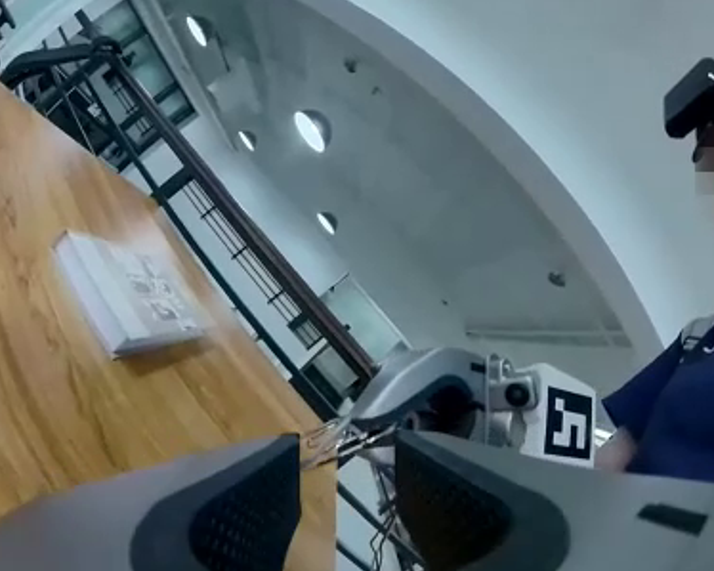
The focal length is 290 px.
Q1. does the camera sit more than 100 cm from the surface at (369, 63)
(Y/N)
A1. Y.

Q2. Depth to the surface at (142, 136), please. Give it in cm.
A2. 551.0 cm.

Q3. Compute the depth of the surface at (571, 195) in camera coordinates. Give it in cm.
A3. 114.4 cm.

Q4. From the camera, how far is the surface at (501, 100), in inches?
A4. 47.2 in.

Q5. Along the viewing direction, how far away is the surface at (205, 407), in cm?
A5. 37.1 cm.

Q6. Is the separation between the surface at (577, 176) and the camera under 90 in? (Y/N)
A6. Y.

